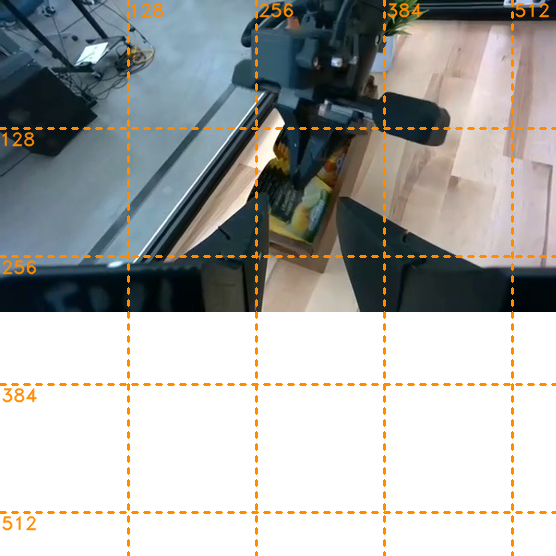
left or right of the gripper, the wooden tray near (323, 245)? right
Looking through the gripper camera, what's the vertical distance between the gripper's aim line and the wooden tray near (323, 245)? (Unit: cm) down by 12.5
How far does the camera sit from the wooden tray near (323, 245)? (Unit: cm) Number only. 28.5
